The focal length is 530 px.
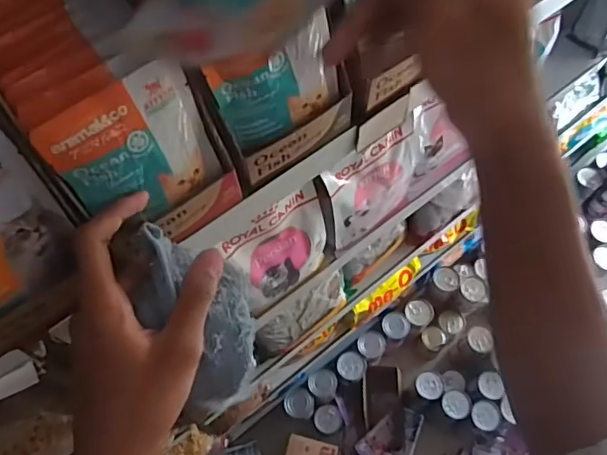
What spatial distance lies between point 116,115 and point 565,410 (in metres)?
0.341

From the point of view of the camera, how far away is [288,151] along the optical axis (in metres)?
0.403

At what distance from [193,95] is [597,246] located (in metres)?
1.492

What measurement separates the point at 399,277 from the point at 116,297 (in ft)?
2.999

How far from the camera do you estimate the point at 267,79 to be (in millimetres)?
350

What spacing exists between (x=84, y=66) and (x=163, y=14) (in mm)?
85

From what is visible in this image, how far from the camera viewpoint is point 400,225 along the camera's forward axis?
1015 millimetres

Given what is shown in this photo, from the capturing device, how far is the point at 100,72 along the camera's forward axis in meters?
0.310

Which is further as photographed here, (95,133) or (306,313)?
(306,313)

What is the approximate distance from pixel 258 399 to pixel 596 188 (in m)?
1.213

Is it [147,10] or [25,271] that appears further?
[25,271]

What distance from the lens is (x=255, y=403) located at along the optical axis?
118.5cm

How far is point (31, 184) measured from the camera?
318 mm

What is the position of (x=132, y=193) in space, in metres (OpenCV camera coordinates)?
(-0.109, -0.022, 0.342)

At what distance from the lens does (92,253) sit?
0.313m

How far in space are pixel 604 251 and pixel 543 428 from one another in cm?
131.6

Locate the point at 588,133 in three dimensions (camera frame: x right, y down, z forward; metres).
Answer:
(0.786, -0.260, 1.472)

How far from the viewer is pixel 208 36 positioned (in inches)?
10.77

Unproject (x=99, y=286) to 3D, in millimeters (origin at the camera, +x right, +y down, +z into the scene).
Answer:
(-119, 34, 312)

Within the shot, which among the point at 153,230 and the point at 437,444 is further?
the point at 437,444

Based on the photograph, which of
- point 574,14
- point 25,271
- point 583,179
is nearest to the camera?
point 25,271

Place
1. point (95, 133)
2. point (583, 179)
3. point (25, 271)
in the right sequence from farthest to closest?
point (583, 179) > point (25, 271) > point (95, 133)

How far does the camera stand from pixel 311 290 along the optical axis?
90.0 cm
